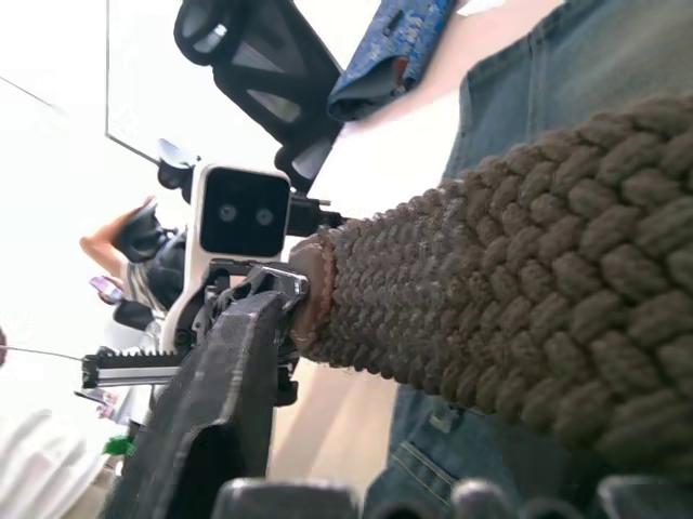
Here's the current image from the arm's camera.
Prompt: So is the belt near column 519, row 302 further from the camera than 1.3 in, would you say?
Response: Yes

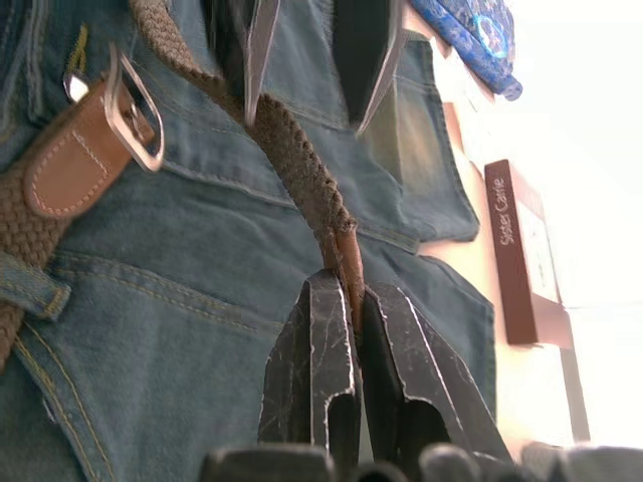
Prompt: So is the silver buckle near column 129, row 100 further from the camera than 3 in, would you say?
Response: Yes

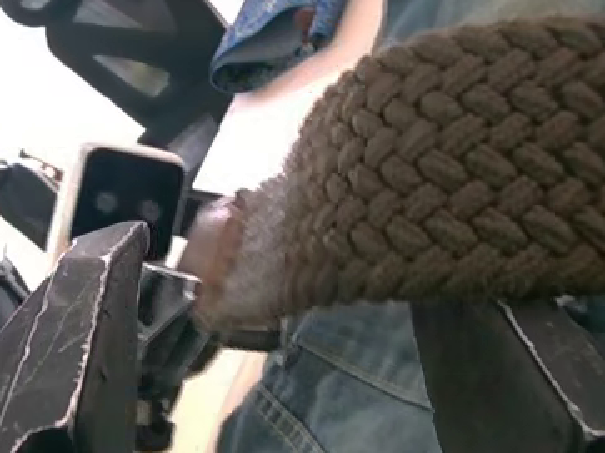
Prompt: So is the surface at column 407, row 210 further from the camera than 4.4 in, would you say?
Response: No

